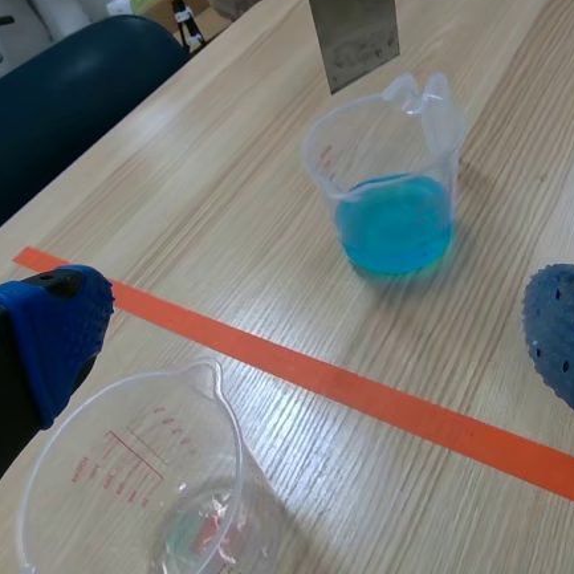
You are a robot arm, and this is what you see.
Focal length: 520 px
Operator: If you covered the right half of this photo with your hand, would most of the blue-liquid cup still be visible?
Options: yes | no
Robot: no
Operator: If you guide a person facing the camera toward the blue-liquid cup by clock directions, with 12 straight ahead, is it closer to 9 o'clock or 3 o'clock?
Options: 9 o'clock | 3 o'clock
Robot: 9 o'clock
